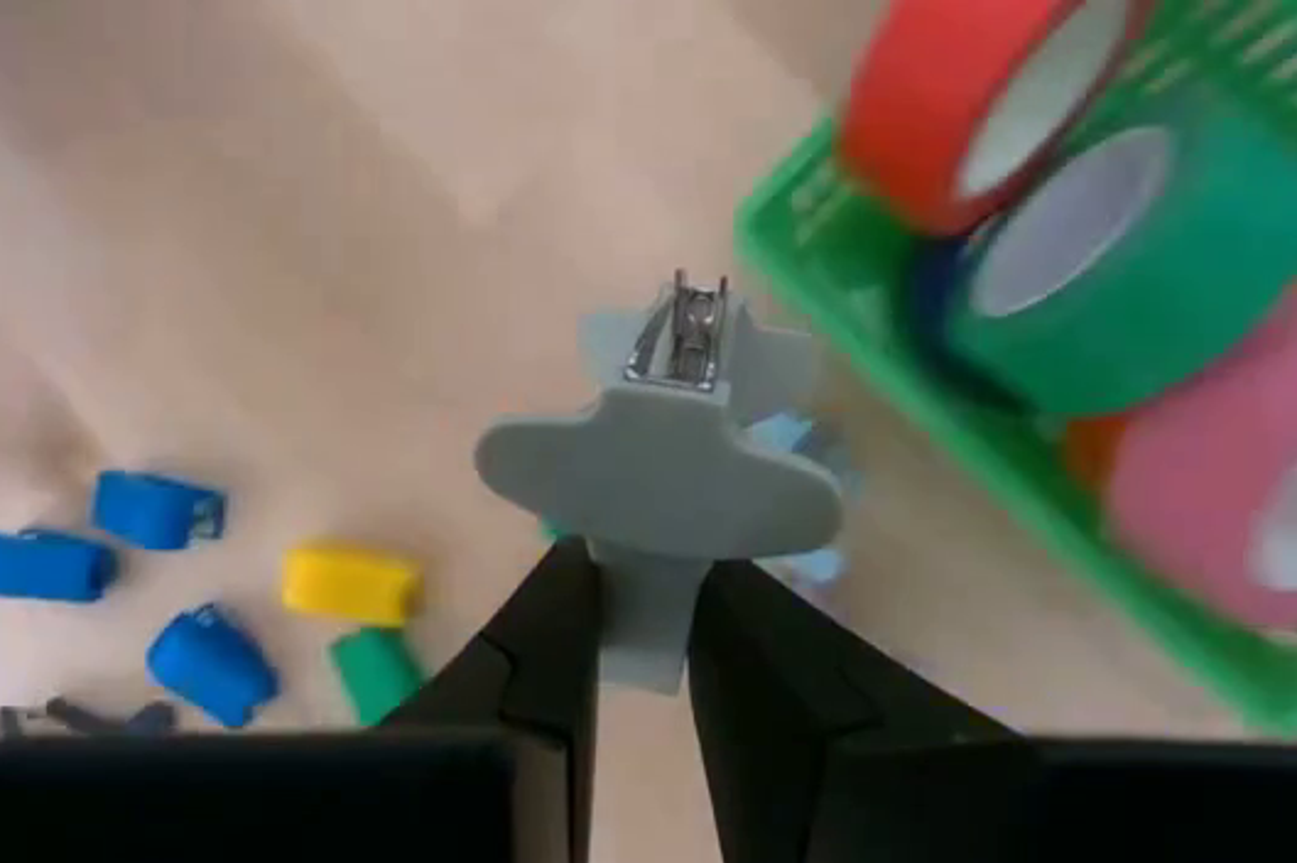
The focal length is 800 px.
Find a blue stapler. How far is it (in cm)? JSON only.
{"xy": [153, 511], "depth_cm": 23.8}
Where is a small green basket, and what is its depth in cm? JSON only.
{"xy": [1258, 47], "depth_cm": 16.7}
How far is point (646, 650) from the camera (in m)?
0.10
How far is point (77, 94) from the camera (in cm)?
25.9
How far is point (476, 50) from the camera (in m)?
0.23
